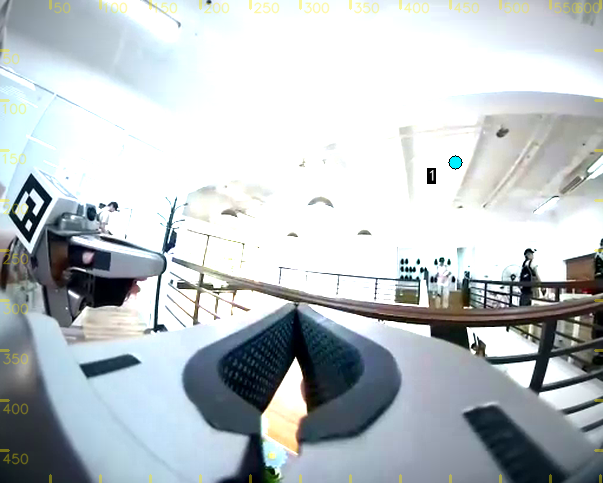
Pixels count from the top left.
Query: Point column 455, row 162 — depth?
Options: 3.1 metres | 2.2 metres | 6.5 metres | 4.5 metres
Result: 3.1 metres
